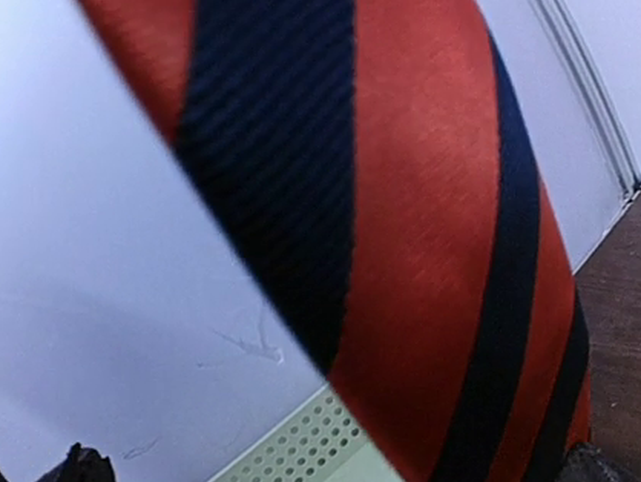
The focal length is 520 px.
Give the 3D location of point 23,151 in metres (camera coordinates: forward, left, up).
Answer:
(0.388, 0.252, 0.073)

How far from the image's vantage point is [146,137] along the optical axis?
427 millimetres

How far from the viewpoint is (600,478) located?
76 millimetres

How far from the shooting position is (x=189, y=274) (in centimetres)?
45.1

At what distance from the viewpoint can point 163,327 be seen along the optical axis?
0.446m

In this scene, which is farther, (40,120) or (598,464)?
(40,120)

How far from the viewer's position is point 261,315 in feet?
1.568

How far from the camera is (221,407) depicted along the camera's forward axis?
0.469 meters

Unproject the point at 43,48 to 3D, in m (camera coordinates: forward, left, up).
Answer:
(0.385, 0.241, 0.163)

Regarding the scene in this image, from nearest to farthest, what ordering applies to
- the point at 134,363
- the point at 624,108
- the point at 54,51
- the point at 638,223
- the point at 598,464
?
1. the point at 598,464
2. the point at 54,51
3. the point at 134,363
4. the point at 638,223
5. the point at 624,108

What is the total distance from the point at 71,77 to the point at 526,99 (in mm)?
500

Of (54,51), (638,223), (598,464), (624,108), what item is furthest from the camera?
(624,108)

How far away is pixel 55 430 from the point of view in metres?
0.415

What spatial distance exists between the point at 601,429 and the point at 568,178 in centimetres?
35.4

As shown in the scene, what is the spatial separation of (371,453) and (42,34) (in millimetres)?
496

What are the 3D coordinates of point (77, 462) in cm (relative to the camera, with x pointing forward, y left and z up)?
(8.5, 4.5, -4.2)

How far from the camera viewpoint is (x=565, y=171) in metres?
0.603

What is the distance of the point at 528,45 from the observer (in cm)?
57.8

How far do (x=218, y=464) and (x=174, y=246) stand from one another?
21.6cm

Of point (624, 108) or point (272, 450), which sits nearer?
point (272, 450)

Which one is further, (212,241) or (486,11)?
(486,11)

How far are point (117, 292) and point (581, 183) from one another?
561 millimetres

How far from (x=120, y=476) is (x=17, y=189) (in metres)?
0.279
